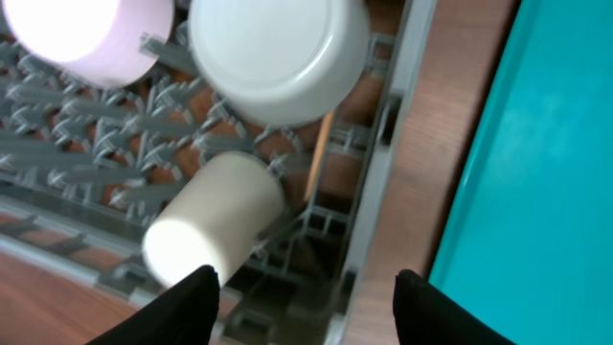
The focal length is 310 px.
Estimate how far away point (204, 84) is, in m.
0.28
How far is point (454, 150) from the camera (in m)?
0.25
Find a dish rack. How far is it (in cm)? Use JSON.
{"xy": [105, 149], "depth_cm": 30.3}
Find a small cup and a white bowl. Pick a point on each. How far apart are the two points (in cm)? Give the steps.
Small cup: at (226, 206), depth: about 20.8 cm
White bowl: at (280, 49), depth: about 17.3 cm
Offset in the image plane: about 9.9 cm
Depth offset = 20.8 - 17.3 = 3.5 cm
Total distance = sqrt(offset in the image plane^2 + depth offset^2) = sqrt(9.9^2 + 3.5^2) = 10.5 cm
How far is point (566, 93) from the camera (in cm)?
22.4
